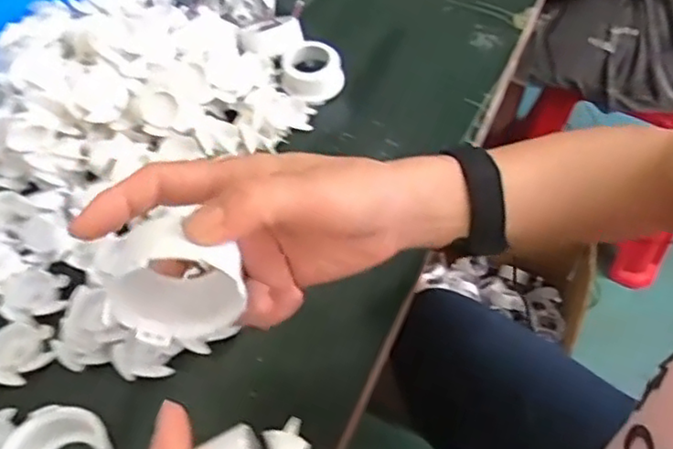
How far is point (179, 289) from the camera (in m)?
0.247
